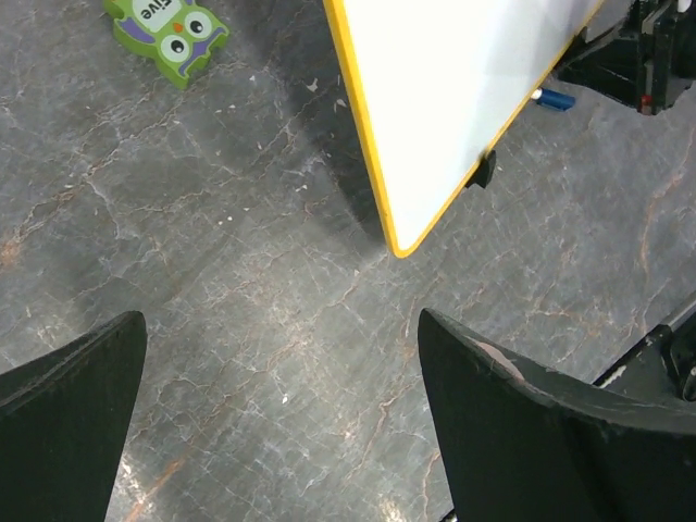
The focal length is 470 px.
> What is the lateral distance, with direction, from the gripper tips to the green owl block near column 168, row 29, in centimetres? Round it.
Left by 7 centimetres
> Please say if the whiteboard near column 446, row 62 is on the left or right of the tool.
Right
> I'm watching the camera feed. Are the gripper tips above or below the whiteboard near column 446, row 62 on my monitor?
Below
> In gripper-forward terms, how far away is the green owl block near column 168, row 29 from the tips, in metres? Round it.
Approx. 0.22 metres
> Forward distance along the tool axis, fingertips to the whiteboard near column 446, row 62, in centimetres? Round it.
Approx. 17 centimetres
